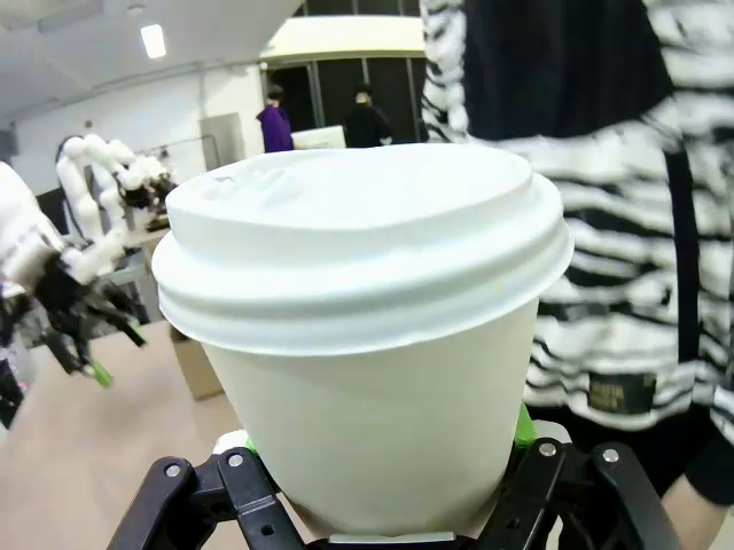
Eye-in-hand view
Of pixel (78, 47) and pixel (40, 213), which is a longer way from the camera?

Pixel (78, 47).

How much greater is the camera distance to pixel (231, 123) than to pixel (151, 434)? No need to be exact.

Approx. 5.3 meters.

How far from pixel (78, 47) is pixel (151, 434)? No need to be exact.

Approx. 4.3 meters.

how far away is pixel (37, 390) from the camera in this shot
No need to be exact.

Approx. 0.6 meters.

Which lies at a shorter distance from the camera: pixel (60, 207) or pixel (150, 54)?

Pixel (60, 207).

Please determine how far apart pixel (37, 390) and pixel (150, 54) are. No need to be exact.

Approx. 5.0 meters.

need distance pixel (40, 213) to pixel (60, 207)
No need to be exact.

Approx. 2.6 meters.

